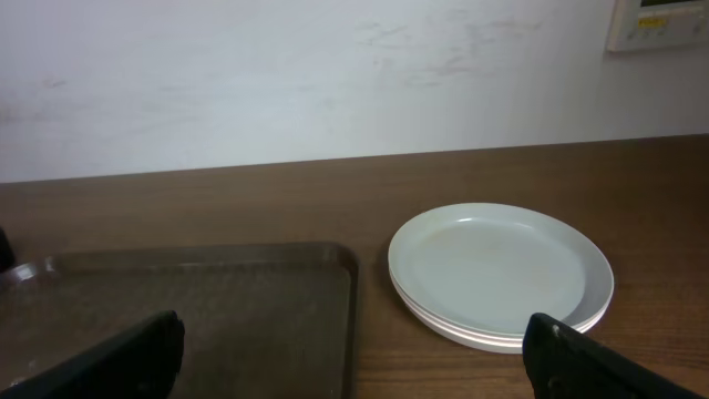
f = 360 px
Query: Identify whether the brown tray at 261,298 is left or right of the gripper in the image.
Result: The brown tray at 261,298? left.
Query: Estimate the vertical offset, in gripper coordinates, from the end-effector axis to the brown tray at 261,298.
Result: Shift 161 mm down.
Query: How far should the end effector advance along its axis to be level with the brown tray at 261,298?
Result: The brown tray at 261,298 is 203 mm ahead.
